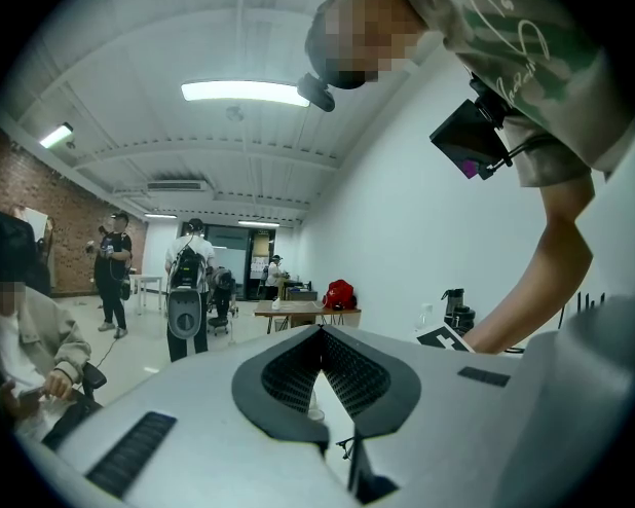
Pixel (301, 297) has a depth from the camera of 2.82 meters.
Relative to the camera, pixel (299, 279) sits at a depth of 4.50 meters.
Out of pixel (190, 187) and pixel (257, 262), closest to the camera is pixel (190, 187).
